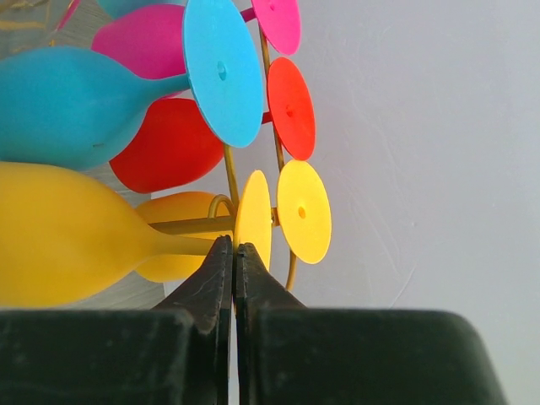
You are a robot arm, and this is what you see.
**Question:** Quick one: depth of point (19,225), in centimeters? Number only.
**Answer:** 14.5

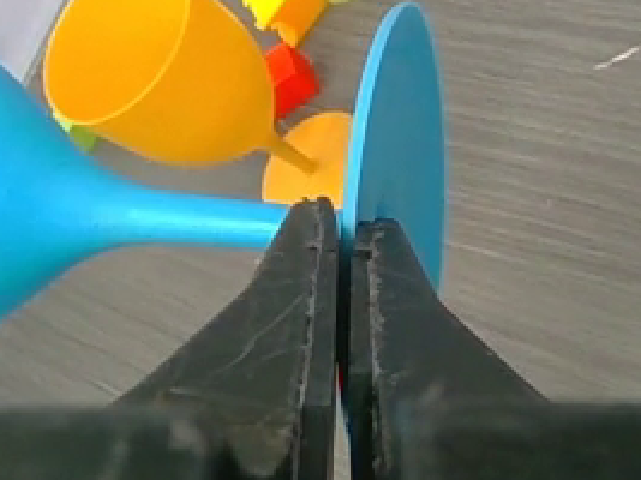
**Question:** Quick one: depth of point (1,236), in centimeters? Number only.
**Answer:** 17.4

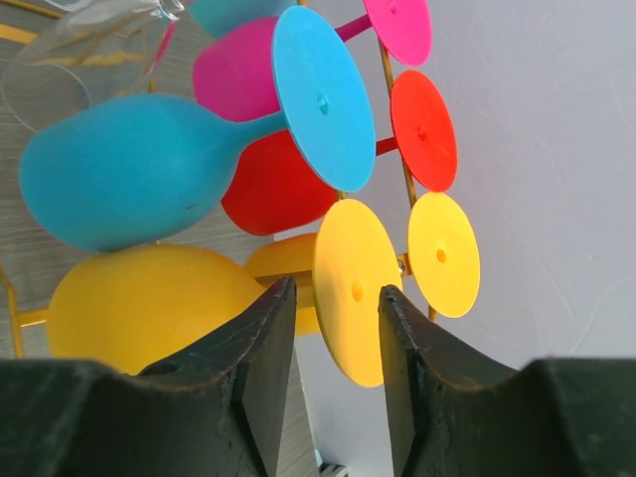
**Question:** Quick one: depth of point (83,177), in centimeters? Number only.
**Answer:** 21.1

